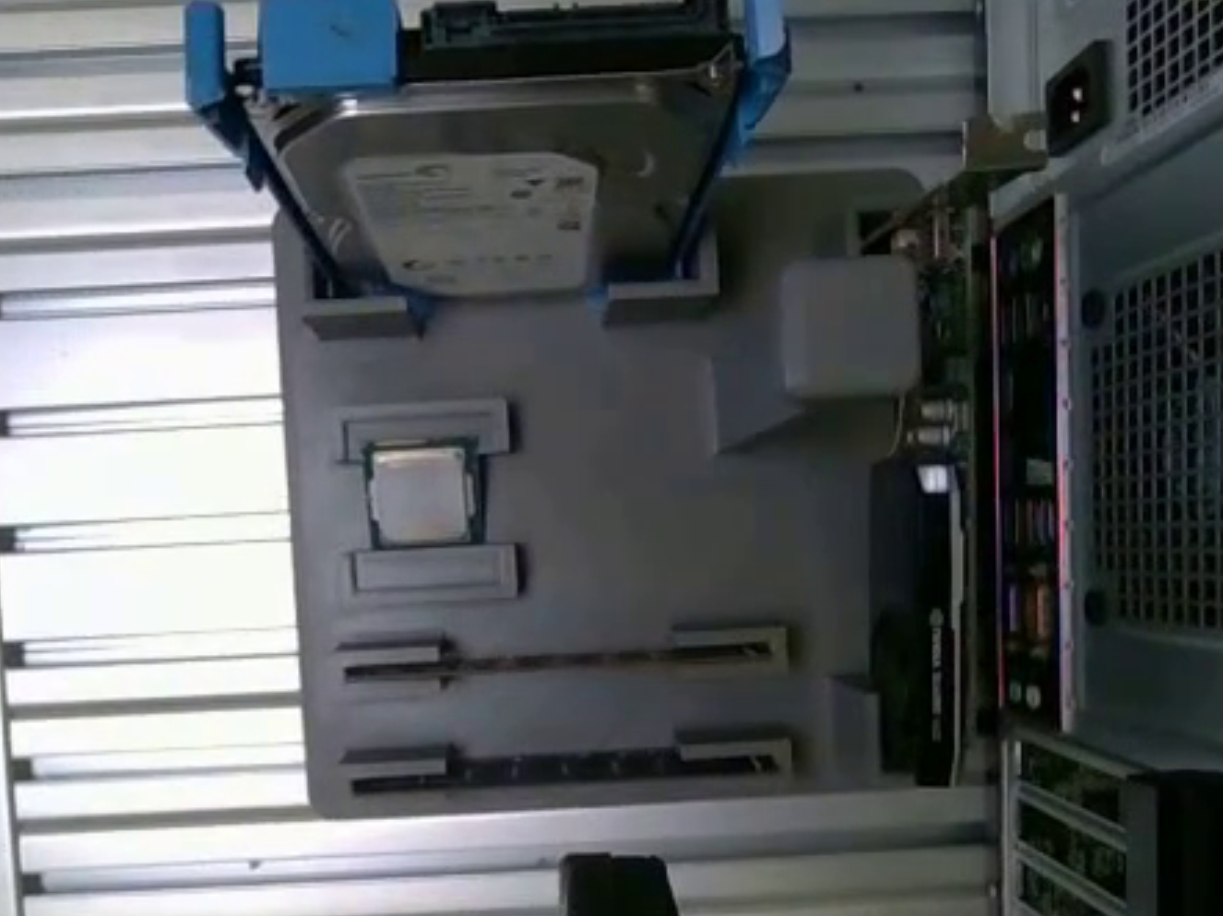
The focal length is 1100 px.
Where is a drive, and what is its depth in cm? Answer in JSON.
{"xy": [482, 189], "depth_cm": 26.0}
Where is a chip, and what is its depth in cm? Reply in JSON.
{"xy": [419, 496], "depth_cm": 35.4}
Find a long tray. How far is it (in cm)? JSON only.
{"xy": [590, 474], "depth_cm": 36.2}
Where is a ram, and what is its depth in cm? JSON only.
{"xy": [563, 762], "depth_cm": 36.6}
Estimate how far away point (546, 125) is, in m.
0.23
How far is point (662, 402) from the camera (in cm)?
36.1
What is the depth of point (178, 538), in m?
0.37
